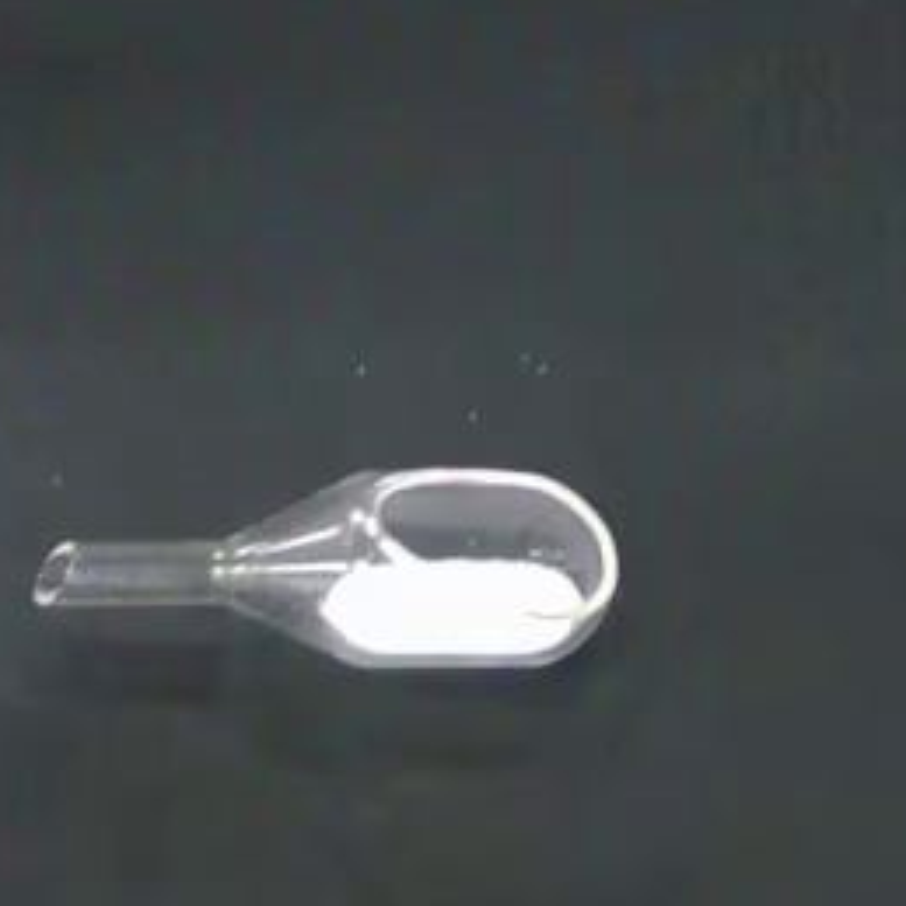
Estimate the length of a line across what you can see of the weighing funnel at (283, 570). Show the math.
Real size ≈ 10.7 cm
Opposite edges: (43, 570), (617, 570)
Size in the image = 617 - 43 = 574 px
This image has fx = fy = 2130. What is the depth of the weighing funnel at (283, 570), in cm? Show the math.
Distance = focal length × real size / size in the image = 2130 × 10.7 / 574 = 39.7 cm
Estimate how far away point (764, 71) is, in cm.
47.0
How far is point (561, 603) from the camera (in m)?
0.391
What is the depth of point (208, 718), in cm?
39.2
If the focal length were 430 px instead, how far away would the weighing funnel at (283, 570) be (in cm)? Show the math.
Distance = focal length × real size / size in the image = 430 × 10.7 / 574 = 8.0 cm
